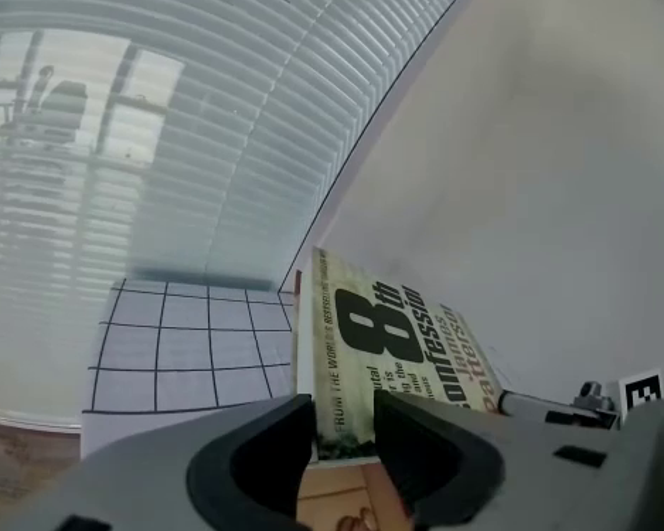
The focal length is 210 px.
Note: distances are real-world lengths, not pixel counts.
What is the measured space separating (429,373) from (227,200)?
297mm

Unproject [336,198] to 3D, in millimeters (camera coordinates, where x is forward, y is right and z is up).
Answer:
(329, 6, 104)

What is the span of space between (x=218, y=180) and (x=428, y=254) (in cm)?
43.6

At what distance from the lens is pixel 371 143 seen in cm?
29.8

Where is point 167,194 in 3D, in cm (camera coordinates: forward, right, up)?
(22.7, -20.3, 9.3)

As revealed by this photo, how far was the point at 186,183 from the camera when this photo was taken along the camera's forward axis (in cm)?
23.1

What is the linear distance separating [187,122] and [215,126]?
3.3 cm

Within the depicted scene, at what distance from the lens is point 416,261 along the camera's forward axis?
1.616 ft

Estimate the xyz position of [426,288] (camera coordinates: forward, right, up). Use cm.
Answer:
(46.3, 21.8, -4.9)

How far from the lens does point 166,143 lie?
0.20 meters

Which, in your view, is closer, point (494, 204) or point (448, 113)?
point (448, 113)

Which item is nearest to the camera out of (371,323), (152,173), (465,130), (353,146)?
(371,323)

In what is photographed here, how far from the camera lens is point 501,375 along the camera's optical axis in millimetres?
301

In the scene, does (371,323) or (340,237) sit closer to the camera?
(371,323)

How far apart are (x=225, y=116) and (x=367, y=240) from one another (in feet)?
0.97

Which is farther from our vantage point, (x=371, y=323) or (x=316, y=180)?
(x=316, y=180)

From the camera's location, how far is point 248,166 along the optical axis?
10.11 inches

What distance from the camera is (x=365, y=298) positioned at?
0.14m

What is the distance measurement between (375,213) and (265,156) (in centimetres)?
20.7

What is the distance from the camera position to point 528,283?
0.30m

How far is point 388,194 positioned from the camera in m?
0.36

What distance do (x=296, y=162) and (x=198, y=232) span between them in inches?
6.49

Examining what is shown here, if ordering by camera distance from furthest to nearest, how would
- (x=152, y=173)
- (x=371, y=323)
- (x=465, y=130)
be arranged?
(x=465, y=130) > (x=152, y=173) > (x=371, y=323)
